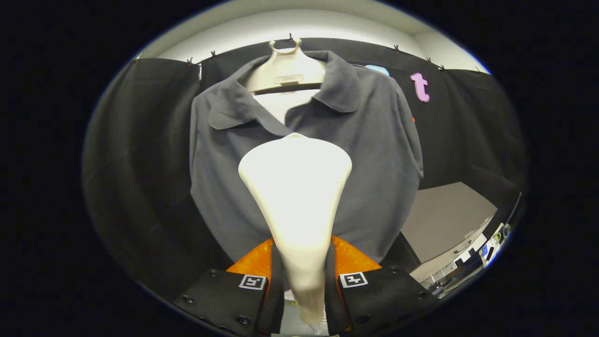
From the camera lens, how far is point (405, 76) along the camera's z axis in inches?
26.61

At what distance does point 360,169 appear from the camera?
24.3 cm

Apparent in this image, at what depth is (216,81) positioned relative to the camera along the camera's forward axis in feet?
2.285
